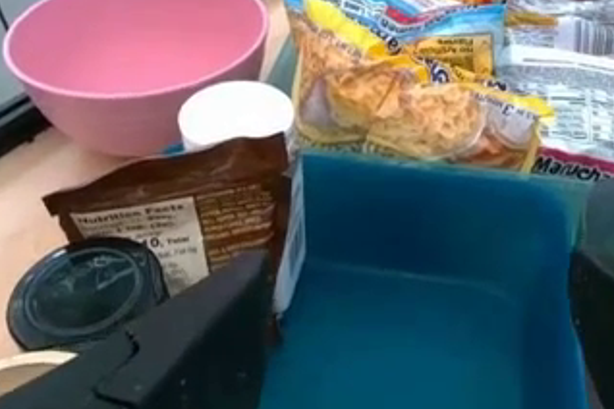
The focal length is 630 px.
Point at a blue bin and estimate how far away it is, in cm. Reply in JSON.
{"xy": [427, 319], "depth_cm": 30.0}
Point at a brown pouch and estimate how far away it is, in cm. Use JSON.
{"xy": [195, 203], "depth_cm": 21.5}
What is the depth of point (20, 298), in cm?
17.9
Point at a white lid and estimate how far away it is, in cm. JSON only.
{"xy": [234, 110], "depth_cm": 24.3}
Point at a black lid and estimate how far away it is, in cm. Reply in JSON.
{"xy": [93, 284], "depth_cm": 18.5}
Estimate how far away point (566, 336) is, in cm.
23.4
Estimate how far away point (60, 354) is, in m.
0.166
